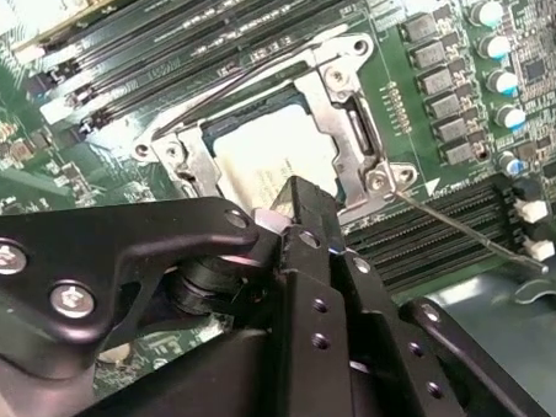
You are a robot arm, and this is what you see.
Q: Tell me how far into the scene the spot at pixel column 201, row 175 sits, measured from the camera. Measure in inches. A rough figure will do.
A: Its depth is about 8 inches.
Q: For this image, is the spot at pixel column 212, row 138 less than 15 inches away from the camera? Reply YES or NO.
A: YES
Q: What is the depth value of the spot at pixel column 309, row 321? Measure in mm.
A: Depth: 86 millimeters.
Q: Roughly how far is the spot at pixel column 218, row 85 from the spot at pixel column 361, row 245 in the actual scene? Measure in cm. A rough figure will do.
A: About 9 centimeters.
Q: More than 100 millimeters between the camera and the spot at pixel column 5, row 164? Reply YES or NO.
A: YES
